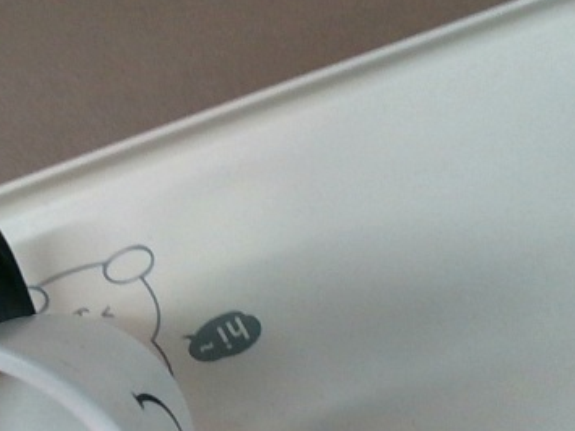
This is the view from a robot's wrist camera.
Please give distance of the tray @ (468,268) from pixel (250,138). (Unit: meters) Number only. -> 0.100
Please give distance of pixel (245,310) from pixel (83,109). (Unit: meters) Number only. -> 0.097
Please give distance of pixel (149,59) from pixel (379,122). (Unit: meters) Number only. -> 0.091
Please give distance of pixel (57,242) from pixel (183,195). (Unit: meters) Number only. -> 0.050
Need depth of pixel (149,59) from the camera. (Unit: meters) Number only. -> 0.236
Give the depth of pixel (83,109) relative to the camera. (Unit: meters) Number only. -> 0.230
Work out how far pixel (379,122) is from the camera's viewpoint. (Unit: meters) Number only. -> 0.250
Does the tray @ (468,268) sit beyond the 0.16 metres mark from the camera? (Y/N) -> Y.
